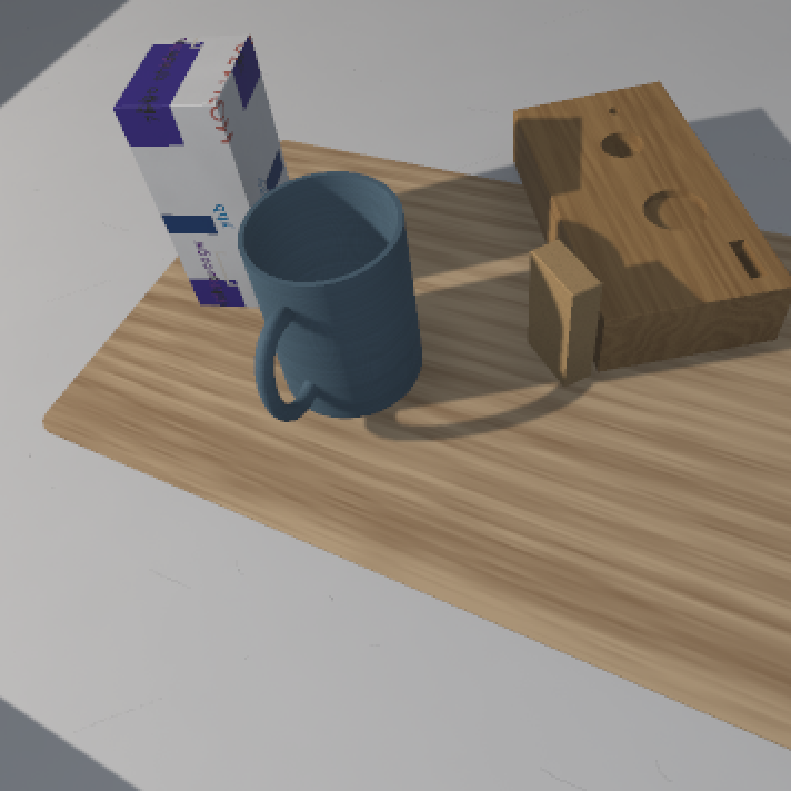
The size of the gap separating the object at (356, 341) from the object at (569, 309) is 6.4 cm.
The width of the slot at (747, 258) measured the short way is 0.9 cm.
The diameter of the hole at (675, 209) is 3.6 cm.
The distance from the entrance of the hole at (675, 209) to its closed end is 0.6 cm.
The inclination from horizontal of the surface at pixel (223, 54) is 1°.
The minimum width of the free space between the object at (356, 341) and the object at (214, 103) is 2.5 cm.
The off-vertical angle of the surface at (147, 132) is 0°.
